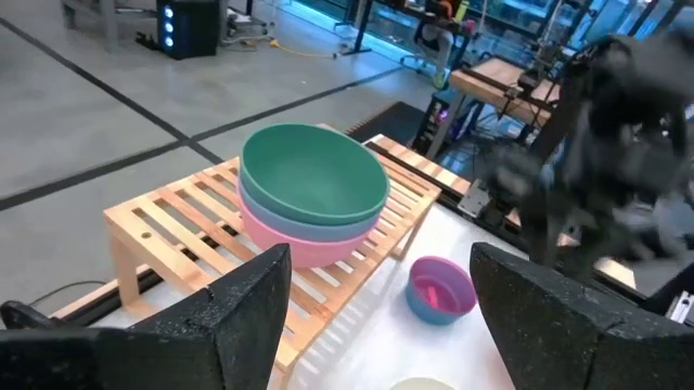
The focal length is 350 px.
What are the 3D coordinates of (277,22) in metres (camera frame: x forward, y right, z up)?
(4.937, -1.036, 2.505)

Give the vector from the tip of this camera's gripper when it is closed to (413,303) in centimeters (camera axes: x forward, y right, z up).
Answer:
(48.3, 9.7, -15.8)

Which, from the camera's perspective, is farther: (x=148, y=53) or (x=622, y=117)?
(x=148, y=53)

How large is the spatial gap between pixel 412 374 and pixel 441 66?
440.0 cm

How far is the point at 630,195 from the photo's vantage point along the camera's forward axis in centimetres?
30.5

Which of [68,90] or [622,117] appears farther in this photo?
[68,90]

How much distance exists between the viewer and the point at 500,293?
8.8cm

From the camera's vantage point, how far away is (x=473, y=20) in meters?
4.231

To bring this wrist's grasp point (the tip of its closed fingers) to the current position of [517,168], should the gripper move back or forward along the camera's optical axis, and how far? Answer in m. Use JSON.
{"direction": "forward", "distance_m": 0.220}

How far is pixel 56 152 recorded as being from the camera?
6.329 ft

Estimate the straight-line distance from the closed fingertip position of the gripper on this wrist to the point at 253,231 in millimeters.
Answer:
248

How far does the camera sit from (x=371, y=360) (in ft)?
1.678

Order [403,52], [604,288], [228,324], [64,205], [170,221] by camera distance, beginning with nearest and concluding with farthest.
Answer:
[228,324] < [170,221] < [604,288] < [64,205] < [403,52]

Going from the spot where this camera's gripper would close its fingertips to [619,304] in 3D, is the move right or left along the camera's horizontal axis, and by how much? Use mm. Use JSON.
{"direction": "right", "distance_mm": 41}

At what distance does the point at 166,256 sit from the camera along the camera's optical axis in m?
0.337

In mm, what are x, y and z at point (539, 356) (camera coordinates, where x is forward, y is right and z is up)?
(74, 40, -34)

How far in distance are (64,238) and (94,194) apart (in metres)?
0.315

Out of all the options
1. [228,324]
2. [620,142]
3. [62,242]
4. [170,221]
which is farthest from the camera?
[62,242]

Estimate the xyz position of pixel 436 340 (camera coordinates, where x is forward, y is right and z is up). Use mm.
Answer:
(570, 140, -231)

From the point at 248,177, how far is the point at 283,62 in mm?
4047

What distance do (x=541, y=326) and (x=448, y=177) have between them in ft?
3.188

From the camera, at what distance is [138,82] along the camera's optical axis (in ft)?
9.098

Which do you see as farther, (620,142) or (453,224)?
(453,224)

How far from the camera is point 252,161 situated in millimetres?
349

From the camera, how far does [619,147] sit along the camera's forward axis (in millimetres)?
310

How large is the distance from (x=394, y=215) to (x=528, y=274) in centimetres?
42.5

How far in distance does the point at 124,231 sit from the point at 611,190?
1.526ft
